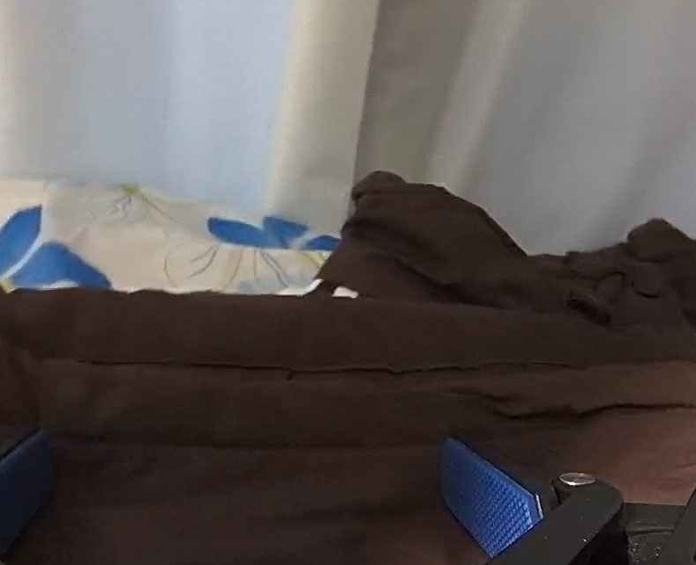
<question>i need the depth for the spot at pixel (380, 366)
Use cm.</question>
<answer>Close to 16.4 centimetres.</answer>
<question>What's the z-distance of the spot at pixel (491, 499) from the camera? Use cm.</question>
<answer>That's 11.7 centimetres.</answer>
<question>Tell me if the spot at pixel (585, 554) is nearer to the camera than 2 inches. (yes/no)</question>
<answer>no</answer>
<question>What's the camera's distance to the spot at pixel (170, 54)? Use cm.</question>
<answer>35.5 centimetres or so.</answer>
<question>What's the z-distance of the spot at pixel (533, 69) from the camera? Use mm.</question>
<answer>Estimated at 396 millimetres.</answer>
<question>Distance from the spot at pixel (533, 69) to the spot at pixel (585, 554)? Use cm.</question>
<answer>Approximately 37.2 centimetres.</answer>
